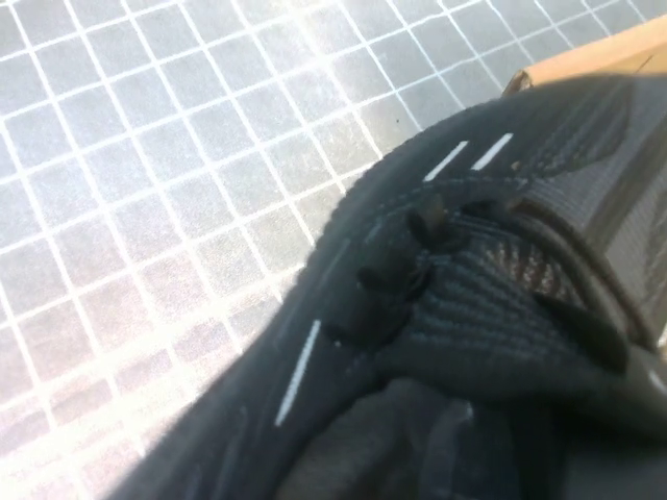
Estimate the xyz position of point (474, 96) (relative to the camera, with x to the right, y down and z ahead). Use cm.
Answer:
(11.9, -12.8, 50.0)

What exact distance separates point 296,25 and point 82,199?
0.22m

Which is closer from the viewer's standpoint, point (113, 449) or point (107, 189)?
point (113, 449)

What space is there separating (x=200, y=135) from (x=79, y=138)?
0.08 meters

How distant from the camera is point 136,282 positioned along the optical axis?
1.363ft

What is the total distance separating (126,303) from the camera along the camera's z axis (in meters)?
0.41

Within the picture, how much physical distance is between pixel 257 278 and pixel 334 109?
149 mm

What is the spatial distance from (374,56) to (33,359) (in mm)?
334

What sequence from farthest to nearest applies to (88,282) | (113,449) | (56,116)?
1. (56,116)
2. (88,282)
3. (113,449)

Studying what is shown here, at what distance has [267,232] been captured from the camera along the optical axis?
1.438 ft

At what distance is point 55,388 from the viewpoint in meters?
0.39

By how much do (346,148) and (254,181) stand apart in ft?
0.24

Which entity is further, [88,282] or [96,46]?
[96,46]

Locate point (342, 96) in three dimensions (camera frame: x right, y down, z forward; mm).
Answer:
(14, -125, 487)

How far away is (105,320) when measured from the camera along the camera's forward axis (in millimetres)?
404

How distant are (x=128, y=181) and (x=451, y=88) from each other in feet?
0.85

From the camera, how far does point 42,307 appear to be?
40.3cm

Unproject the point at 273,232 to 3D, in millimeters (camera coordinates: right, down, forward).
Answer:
(-36, -18, 439)

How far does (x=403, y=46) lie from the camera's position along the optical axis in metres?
0.51

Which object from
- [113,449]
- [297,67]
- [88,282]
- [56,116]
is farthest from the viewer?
[297,67]

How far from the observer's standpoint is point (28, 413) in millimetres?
379

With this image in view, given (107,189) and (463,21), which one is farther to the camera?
(463,21)

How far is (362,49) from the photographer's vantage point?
505 mm
